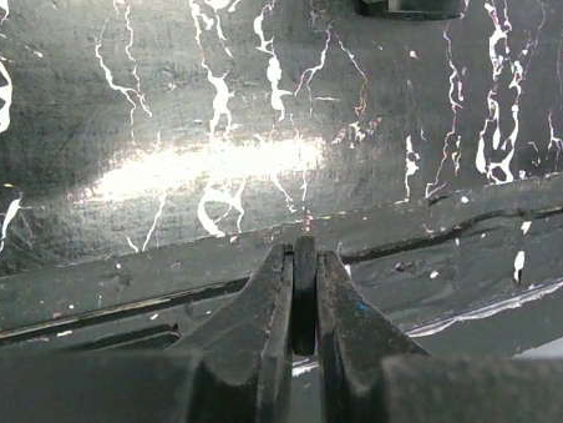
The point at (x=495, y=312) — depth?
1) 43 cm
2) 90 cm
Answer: 1)
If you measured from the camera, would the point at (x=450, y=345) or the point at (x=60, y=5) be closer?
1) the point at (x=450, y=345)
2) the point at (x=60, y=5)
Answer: 2)
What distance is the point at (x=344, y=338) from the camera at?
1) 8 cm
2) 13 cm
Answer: 1)
